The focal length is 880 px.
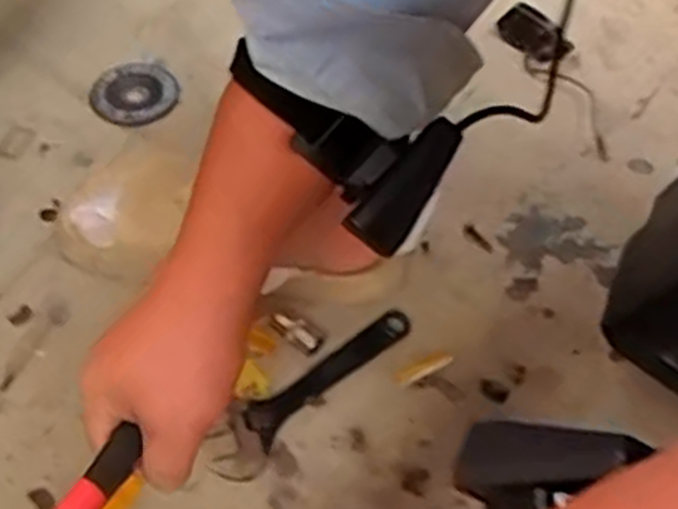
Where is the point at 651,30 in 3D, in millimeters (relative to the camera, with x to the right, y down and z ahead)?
(337, -248, 1025)

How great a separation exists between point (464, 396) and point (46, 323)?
32.8 centimetres

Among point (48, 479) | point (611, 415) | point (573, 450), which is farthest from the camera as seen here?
point (611, 415)

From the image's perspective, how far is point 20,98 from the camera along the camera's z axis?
33.33 inches

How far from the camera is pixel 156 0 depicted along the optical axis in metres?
0.999

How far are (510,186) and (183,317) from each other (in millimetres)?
484

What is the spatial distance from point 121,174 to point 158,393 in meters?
0.375

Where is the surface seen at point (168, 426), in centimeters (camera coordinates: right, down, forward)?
(-8.3, 8.2, 41.6)

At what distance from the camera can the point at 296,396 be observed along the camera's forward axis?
652mm

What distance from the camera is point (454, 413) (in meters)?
0.675

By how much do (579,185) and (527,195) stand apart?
0.180ft

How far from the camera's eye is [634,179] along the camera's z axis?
86.4 cm

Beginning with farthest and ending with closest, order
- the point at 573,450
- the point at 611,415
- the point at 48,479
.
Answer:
1. the point at 611,415
2. the point at 48,479
3. the point at 573,450

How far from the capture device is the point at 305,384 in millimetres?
660

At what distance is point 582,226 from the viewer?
0.821 meters

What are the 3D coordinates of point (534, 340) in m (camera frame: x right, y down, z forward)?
(0.150, 0.067, 0.732)

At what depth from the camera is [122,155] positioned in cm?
79.5

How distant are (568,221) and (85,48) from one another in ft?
1.730

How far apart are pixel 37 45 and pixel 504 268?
54.1 cm

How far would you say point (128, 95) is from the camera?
2.834 ft

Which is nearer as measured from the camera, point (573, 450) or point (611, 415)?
point (573, 450)

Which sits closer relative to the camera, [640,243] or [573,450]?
[573,450]
